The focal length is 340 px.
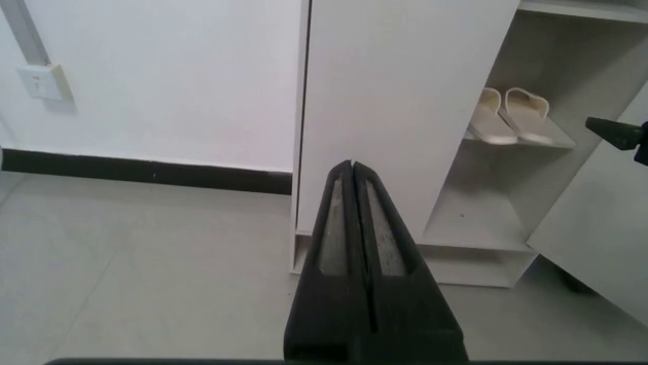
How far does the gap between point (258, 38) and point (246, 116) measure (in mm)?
116

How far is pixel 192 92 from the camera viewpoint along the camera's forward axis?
0.482 metres

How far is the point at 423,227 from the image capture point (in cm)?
40.8

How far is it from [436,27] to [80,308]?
0.505 meters

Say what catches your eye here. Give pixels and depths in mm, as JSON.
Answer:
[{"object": "white slippers", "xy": [517, 113], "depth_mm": 410}]

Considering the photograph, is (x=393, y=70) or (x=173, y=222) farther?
(x=173, y=222)

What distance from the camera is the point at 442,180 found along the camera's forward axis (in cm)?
36.1

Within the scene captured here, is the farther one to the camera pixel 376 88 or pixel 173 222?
pixel 173 222

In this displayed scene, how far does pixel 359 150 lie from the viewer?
0.334 meters

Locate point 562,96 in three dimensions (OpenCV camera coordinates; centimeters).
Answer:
(29.8, -10.8, 41.4)

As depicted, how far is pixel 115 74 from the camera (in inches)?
18.35

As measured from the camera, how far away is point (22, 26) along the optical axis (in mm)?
422

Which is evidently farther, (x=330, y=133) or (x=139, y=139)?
(x=139, y=139)

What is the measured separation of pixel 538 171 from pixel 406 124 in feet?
0.806

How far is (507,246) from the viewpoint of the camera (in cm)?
44.1

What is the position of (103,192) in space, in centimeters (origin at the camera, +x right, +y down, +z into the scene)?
(-36.4, 1.7, 54.6)

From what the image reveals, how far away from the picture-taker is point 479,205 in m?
0.488

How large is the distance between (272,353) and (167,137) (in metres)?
0.356
